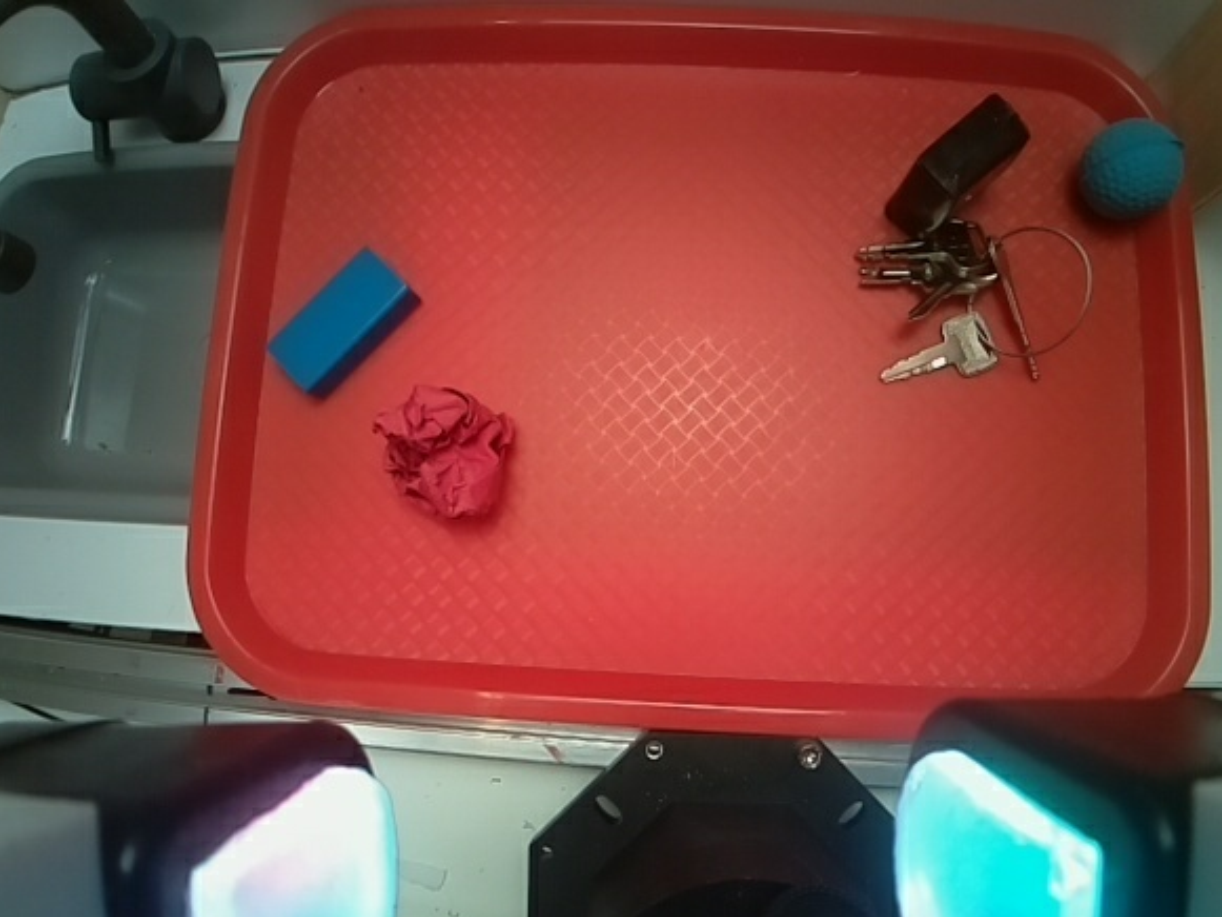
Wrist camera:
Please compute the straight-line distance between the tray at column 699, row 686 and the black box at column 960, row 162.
9 inches.

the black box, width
1 inch.

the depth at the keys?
11 inches.

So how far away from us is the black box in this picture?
10 inches.

